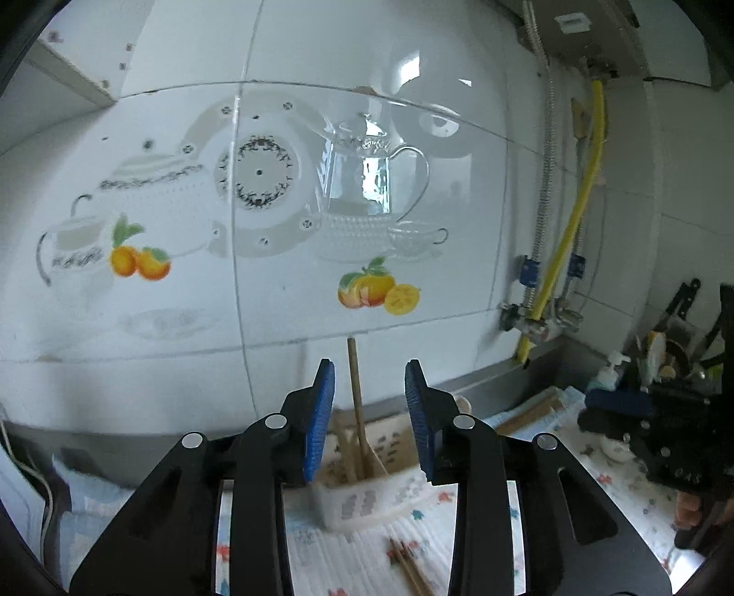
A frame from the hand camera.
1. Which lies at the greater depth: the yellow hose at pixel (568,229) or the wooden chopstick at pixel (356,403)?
I think the yellow hose.
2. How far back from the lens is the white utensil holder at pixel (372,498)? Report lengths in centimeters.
22.9 centimeters.
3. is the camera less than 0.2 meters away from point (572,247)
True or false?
False.
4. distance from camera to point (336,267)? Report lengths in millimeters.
Approximately 272 millimeters.
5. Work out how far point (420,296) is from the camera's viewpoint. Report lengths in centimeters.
Approximately 32.8 centimeters.
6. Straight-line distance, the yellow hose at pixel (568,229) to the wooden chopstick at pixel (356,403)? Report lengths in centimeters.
Approximately 39.2 centimeters.
